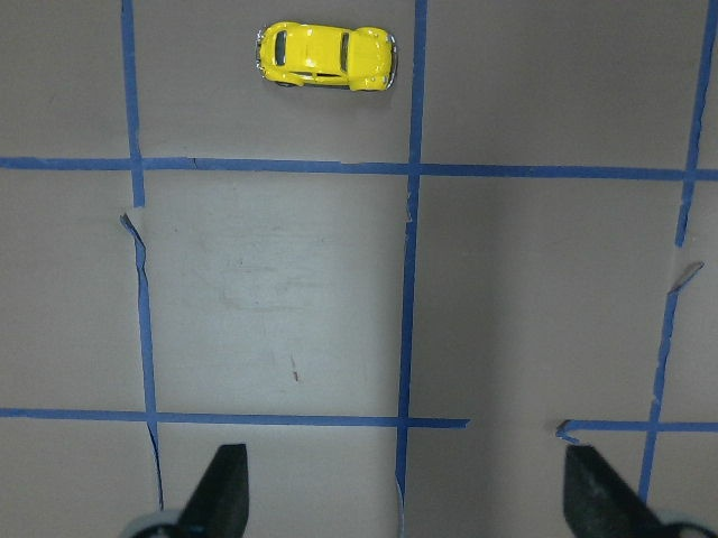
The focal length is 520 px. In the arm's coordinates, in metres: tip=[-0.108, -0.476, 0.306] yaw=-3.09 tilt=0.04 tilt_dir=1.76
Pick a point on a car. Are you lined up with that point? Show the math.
Car: at (297, 55)
Going straight down, the gripper lands at: (376, 281)
Error right in the image ~ -0.058 m
Error up in the image ~ 0.187 m
Image right, in the arm's axes = (cos(yaw), sin(yaw)) = (cos(-3.09), sin(-3.09)) = (-0.999, -0.052)
Image up, in the arm's axes = (-sin(yaw), cos(yaw)) = (0.052, -0.999)
Move = error right * image right + error up * image up = -0.058 * (-0.999, -0.052) + 0.187 * (0.052, -0.999) = (0.068, -0.184) m
New position = tip + move = (-0.108, -0.476) + (0.068, -0.184) = (-0.040, -0.660) m
Length of the move = sqrt(0.068**2 + (-0.184)**2) = 0.196 m
Lined up (within 0.02 m)? 0.196 >= 0.02, so no
